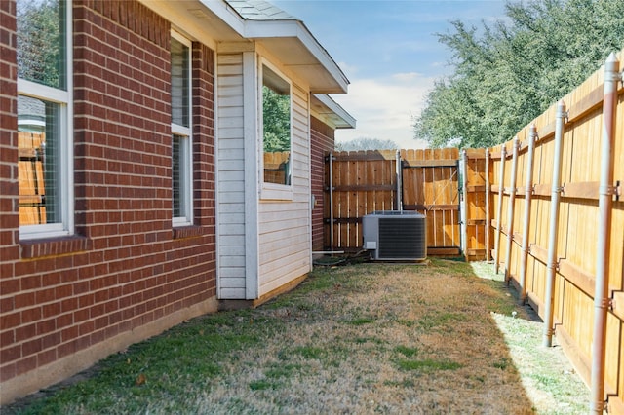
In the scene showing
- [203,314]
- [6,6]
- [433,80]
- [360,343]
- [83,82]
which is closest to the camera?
[6,6]

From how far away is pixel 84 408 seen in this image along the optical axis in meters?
3.42

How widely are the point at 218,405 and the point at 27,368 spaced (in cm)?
108

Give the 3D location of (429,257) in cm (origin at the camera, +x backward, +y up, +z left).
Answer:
(-1232, -96, -225)

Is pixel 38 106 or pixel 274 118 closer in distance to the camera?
pixel 38 106

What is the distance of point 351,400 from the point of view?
3.72 metres

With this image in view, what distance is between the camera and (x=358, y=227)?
1288 centimetres

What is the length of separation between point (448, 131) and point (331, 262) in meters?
14.2

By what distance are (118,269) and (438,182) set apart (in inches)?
346

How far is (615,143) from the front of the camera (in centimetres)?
337

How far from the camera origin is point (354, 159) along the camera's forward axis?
12914 millimetres

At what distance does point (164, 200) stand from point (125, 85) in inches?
43.6

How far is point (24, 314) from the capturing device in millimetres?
3547

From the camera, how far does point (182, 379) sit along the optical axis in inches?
160

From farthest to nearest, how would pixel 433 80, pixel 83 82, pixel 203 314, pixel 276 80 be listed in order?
pixel 433 80 > pixel 276 80 > pixel 203 314 > pixel 83 82

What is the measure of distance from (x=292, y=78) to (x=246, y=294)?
3237mm

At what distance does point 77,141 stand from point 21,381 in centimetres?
153

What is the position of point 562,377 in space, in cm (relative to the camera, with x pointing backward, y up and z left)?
(-422, -112, -164)

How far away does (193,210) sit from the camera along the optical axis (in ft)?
20.6

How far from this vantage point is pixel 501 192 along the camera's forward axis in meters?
9.37

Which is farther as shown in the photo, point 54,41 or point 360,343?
point 360,343

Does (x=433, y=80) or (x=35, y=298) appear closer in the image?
(x=35, y=298)

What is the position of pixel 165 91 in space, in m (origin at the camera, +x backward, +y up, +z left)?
(-5.52, 1.00, 1.26)
